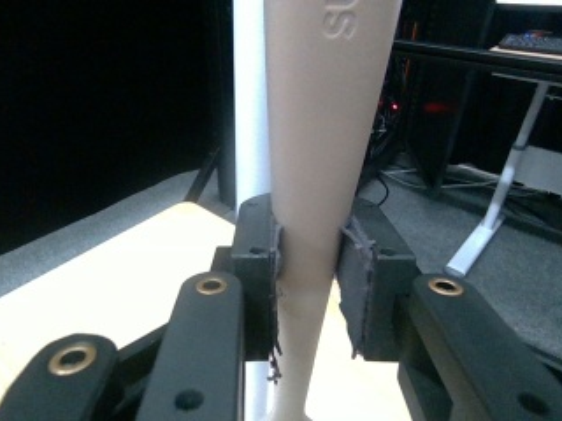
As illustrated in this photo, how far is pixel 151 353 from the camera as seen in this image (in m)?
0.07

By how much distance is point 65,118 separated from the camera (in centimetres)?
131.1

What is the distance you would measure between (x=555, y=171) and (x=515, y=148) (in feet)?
0.50

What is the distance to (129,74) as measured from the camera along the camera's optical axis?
1422 millimetres

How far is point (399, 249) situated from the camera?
0.08m

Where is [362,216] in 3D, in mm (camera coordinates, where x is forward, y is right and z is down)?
(93, 20, 1)

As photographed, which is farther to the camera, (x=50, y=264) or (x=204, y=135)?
(x=204, y=135)

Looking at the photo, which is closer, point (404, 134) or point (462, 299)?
point (462, 299)

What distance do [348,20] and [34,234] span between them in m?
1.62

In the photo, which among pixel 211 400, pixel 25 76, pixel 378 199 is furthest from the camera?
pixel 378 199

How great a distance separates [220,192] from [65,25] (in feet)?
2.68

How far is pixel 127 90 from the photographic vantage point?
144.2 cm

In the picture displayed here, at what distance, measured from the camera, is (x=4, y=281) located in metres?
1.28

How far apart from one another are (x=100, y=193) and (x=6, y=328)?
1.17 m

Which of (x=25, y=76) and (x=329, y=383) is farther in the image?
(x=25, y=76)

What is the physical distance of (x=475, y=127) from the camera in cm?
181.9

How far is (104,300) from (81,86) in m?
1.10

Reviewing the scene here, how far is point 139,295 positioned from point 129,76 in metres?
1.19

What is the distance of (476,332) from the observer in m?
0.06

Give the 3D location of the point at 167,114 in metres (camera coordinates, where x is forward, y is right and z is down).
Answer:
(1.620, -0.487, -0.411)

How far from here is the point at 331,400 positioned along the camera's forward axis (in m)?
0.38

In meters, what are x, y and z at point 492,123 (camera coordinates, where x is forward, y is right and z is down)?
(1.762, 0.962, -0.396)

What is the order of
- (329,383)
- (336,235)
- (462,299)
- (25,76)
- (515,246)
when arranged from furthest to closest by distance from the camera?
(515,246) → (25,76) → (329,383) → (336,235) → (462,299)
